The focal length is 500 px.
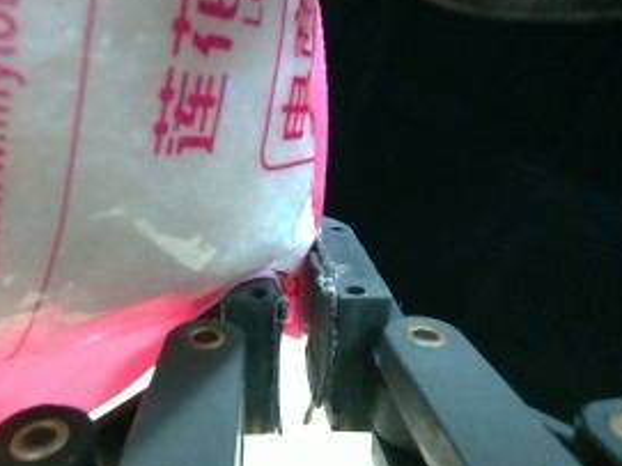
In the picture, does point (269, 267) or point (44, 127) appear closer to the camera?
point (44, 127)

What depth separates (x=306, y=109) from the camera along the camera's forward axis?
8.3 centimetres

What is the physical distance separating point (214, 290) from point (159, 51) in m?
0.04

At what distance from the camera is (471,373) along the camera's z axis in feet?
0.22

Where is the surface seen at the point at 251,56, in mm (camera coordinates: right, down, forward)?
(-9, -25, 70)

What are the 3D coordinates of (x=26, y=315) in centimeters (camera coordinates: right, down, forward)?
(-4.0, 1.2, 6.6)

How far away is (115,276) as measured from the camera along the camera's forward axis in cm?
7.2

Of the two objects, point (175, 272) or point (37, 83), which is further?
point (175, 272)

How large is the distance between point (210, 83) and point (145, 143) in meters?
0.01

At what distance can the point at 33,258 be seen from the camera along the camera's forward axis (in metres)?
0.06

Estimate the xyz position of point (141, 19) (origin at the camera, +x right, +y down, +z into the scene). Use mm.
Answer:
(-20, -25, 56)

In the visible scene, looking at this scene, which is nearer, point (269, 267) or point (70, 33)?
point (70, 33)

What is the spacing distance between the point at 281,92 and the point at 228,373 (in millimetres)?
42

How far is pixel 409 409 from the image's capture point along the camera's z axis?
6.7 cm

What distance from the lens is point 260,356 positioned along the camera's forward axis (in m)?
0.09

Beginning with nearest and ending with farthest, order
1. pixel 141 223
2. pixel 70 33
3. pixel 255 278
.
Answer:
1. pixel 70 33
2. pixel 141 223
3. pixel 255 278

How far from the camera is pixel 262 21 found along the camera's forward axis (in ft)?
0.22

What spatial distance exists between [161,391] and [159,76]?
40 millimetres

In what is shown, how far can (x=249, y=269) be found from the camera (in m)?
0.09

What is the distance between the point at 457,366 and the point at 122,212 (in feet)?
0.16

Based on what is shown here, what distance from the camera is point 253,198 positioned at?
8.4cm

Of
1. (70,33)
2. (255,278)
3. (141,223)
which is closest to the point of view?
(70,33)
